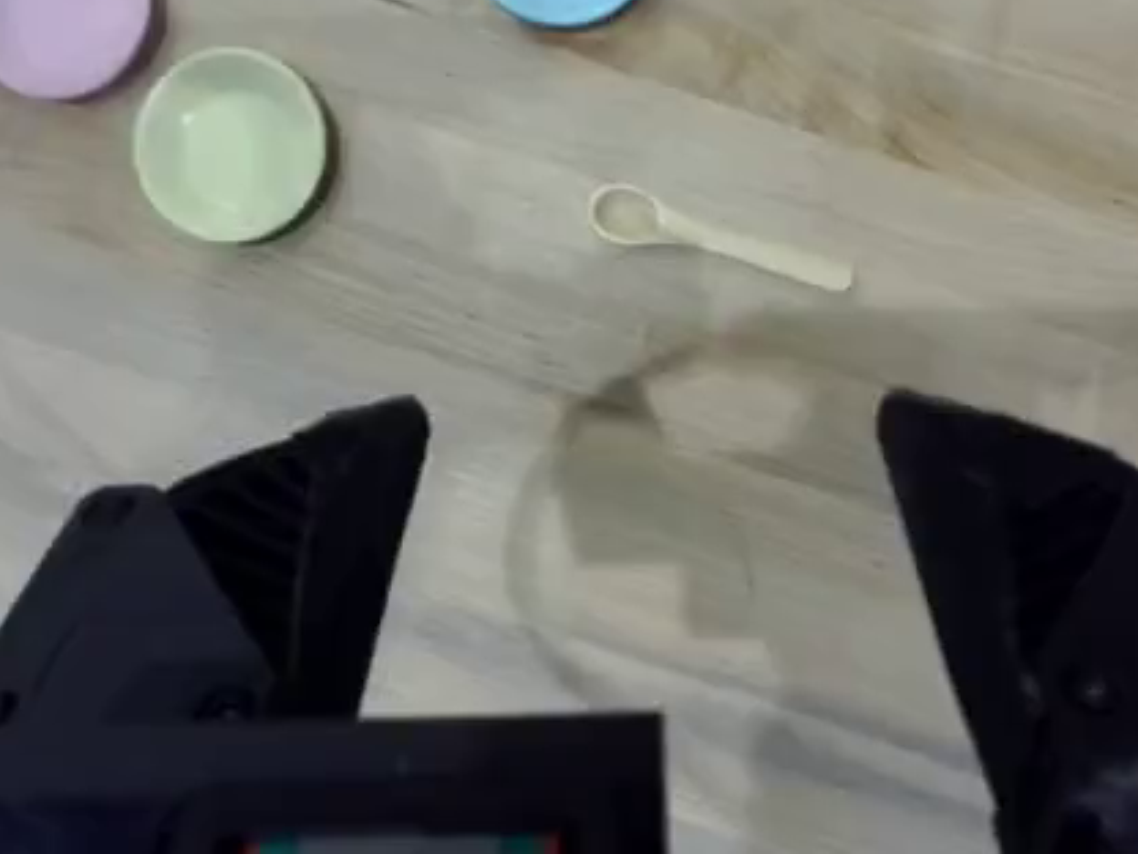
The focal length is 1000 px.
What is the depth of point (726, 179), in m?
0.41
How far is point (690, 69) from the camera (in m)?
0.41
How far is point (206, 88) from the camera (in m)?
0.41
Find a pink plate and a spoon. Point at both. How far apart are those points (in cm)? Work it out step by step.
Pink plate: pixel (61, 1), depth ~ 41.6 cm
Spoon: pixel (715, 239), depth ~ 40.8 cm
Offset in the image plane ~ 29.0 cm
Depth offset = 41.6 - 40.8 = 0.8 cm
Total distance = sqrt(offset in the image plane**2 + depth offset**2) = sqrt(29.0**2 + 0.8**2) = 29.0 cm
